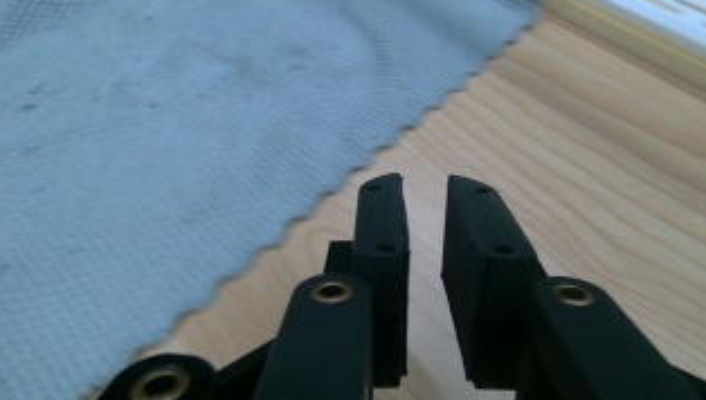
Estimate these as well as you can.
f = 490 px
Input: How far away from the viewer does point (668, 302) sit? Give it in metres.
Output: About 0.129 m
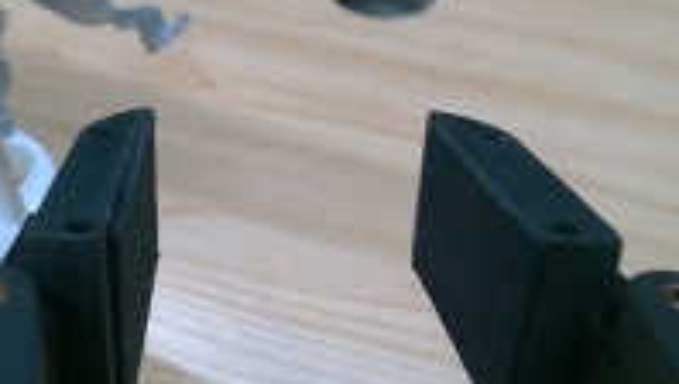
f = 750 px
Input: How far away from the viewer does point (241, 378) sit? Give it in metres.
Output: About 0.203 m
